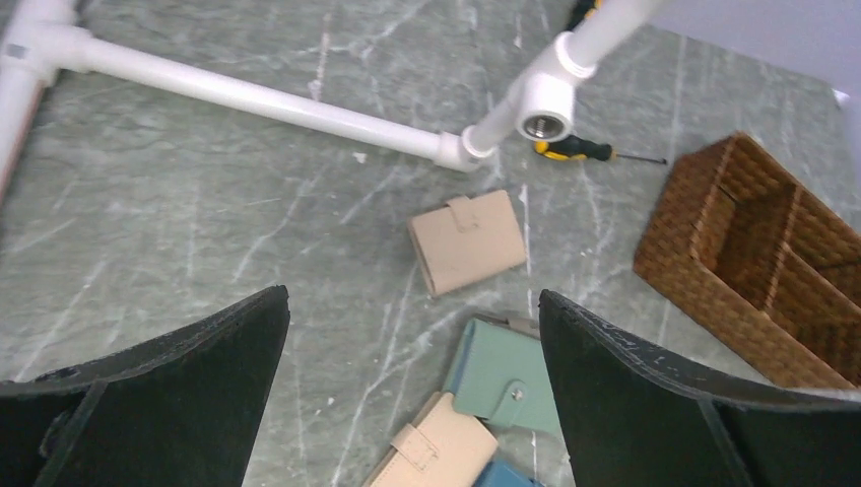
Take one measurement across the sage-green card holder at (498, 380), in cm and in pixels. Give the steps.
Actual size: about 8.3 cm
Edges: (499, 427), (518, 331)
Size in the image = sqrt((518 - 499)^2 + (427 - 331)^2) = 98 px
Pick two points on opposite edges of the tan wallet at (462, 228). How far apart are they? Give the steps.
Actual size: about 8.0 cm
Edges: (452, 199), (481, 279)
Size in the image = sqrt((481 - 452)^2 + (279 - 199)^2) = 85 px
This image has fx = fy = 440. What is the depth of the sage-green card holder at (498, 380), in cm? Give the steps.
Depth = focal length * actual size / size in the image = 440 * 8.3 / 98 = 37.3 cm
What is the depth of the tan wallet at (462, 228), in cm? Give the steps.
Depth = focal length * actual size / size in the image = 440 * 8.0 / 85 = 41.4 cm
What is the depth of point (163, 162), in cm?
36.4
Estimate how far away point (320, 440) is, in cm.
35.4
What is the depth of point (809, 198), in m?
0.513
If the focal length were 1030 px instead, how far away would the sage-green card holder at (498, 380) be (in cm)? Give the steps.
Depth = focal length * actual size / size in the image = 1030 * 8.3 / 98 = 87.2 cm
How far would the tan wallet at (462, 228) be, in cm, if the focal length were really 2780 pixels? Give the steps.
Depth = focal length * actual size / size in the image = 2780 * 8.0 / 85 = 261.6 cm
